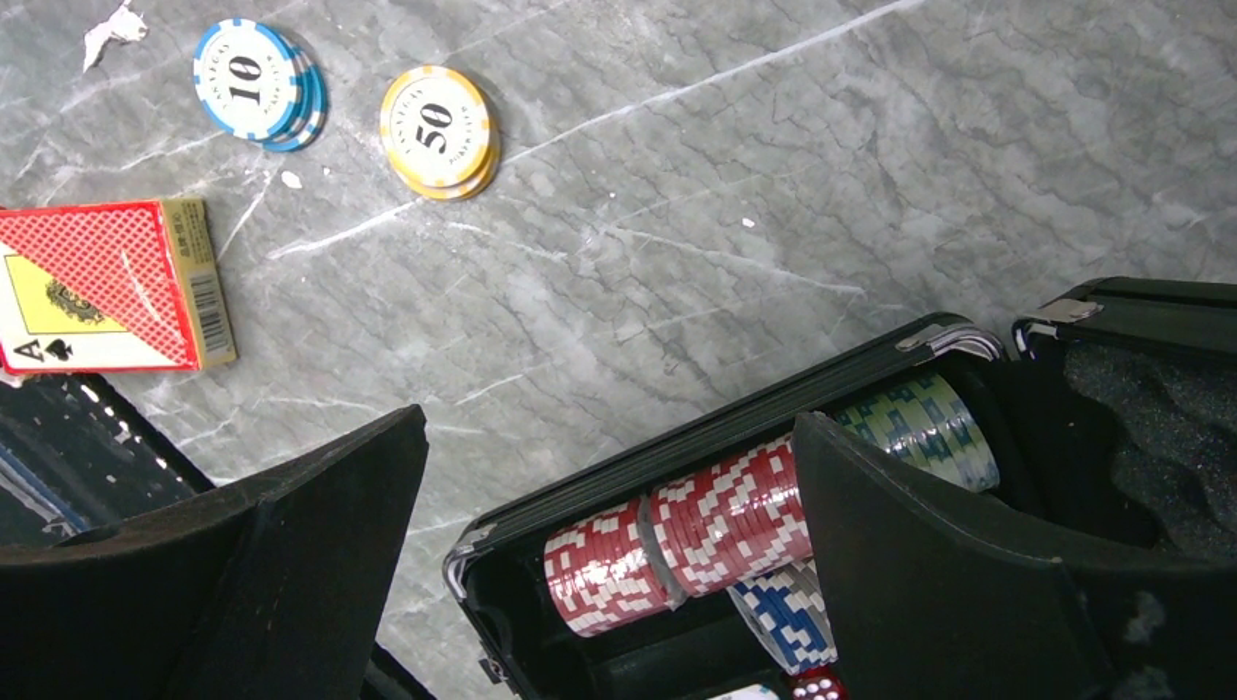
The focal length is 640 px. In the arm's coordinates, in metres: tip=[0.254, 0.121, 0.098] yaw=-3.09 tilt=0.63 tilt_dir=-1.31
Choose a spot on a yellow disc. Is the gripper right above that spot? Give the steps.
Yellow disc: pixel (435, 130)
Where the gripper would land: (651, 337)
Error right in the image ~ -0.074 m
Error up in the image ~ 0.073 m
Image right, in the arm's axes = (cos(yaw), sin(yaw)) = (cos(-3.09), sin(-3.09)) = (-0.999, -0.052)
Image up, in the arm's axes = (-sin(yaw), cos(yaw)) = (0.052, -0.999)
Move = error right * image right + error up * image up = -0.074 * (-0.999, -0.052) + 0.073 * (0.052, -0.999) = (0.078, -0.069) m
Target = tip + move = (0.254, 0.121) + (0.078, -0.069) = (0.332, 0.052) m
Length of the move = sqrt(0.078**2 + (-0.069)**2) = 0.104 m
Lined up (within 0.02 m)? 0.104 >= 0.02, so no
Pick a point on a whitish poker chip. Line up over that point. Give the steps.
Whitish poker chip: pixel (247, 83)
Where the gripper would land: (651, 337)
Error right in the image ~ -0.144 m
Error up in the image ~ 0.090 m
Image right, in the arm's axes = (cos(yaw), sin(yaw)) = (cos(-3.09), sin(-3.09)) = (-0.999, -0.052)
Image up, in the arm's axes = (-sin(yaw), cos(yaw)) = (0.052, -0.999)
Move = error right * image right + error up * image up = -0.144 * (-0.999, -0.052) + 0.090 * (0.052, -0.999) = (0.149, -0.082) m
Target = tip + move = (0.254, 0.121) + (0.149, -0.082) = (0.403, 0.039) m
Length of the move = sqrt(0.149**2 + (-0.082)**2) = 0.170 m
Lined up to begin with (within 0.02 m)? 0.170 >= 0.02, so no
